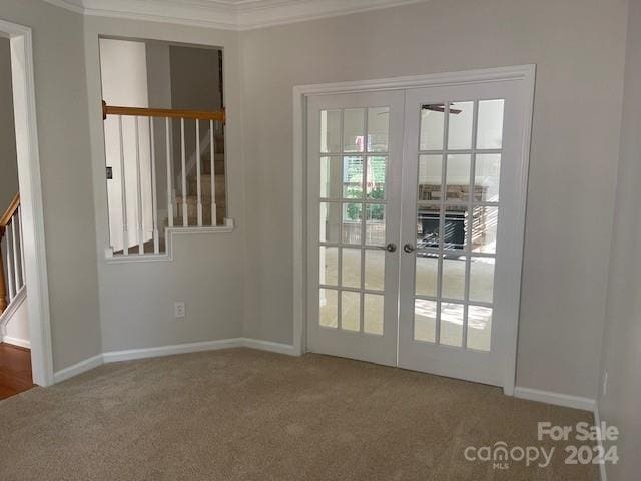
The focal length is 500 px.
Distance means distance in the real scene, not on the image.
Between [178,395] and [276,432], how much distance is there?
0.80 m

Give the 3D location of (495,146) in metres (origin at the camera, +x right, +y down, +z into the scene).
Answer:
(1.08, -0.58, 3.09)

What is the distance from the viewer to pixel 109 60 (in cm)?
501

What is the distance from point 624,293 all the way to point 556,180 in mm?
975

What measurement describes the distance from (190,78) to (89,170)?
2.58 metres

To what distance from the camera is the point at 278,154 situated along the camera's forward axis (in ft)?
12.3

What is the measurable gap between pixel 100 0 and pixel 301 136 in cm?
162

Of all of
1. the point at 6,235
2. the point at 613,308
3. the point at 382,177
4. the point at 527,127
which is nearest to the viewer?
the point at 613,308

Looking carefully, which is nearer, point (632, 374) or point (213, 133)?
point (632, 374)

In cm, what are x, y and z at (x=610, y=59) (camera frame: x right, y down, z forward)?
(157, -98, 271)

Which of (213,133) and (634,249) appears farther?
(213,133)

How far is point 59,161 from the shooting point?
3271 mm

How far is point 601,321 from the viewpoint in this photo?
9.43ft

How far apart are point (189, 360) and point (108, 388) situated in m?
0.64

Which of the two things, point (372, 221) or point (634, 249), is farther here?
point (372, 221)

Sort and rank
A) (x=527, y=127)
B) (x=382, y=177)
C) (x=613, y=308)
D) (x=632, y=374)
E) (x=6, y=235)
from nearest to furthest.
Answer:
(x=632, y=374), (x=613, y=308), (x=527, y=127), (x=382, y=177), (x=6, y=235)

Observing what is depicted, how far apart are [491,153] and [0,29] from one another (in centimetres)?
297

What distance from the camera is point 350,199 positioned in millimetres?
3609

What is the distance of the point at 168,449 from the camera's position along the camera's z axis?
2.55 metres

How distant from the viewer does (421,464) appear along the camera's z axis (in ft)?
7.96

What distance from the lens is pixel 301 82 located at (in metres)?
3.62

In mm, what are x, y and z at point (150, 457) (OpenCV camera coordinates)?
(-842, 1076, 2480)

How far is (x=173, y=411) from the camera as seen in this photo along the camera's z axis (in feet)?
9.69
